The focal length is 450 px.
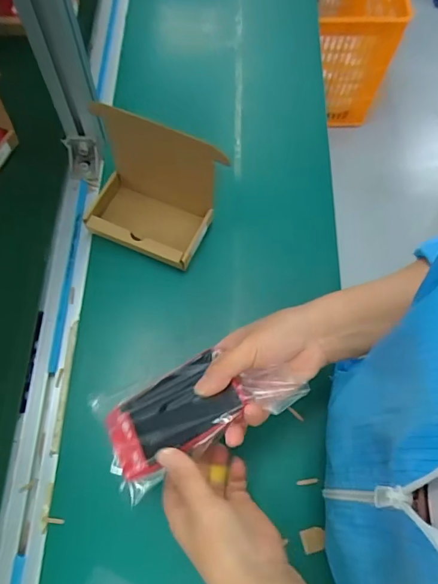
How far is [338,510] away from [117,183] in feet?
1.430

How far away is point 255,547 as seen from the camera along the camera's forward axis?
30.0 centimetres

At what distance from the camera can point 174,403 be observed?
365mm

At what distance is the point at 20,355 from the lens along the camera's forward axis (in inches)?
19.48

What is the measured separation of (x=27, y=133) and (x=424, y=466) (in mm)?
570

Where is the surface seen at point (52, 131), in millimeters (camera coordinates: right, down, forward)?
(-212, -204, 567)

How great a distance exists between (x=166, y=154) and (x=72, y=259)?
16.6cm

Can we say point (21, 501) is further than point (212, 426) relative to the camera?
Yes

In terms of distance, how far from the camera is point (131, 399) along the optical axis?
38.0cm

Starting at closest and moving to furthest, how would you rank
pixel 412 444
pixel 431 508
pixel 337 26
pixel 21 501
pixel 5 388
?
pixel 431 508, pixel 412 444, pixel 21 501, pixel 5 388, pixel 337 26

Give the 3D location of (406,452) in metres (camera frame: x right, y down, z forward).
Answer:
(0.095, 0.081, 0.225)

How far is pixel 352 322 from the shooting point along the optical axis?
0.358 meters

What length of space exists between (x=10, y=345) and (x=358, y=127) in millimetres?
1631

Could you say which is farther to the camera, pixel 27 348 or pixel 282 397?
pixel 27 348

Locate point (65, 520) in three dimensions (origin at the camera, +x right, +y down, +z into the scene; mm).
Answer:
(-144, 215, 420)

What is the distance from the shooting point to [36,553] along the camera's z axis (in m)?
0.414

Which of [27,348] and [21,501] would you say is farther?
[27,348]

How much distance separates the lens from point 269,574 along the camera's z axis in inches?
11.31

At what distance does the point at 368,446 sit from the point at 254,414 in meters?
0.099

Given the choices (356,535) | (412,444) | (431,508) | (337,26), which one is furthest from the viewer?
(337,26)

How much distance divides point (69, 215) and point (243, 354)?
1.056ft

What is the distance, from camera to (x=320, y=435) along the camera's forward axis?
44.9cm

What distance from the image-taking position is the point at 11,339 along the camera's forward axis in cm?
49.6
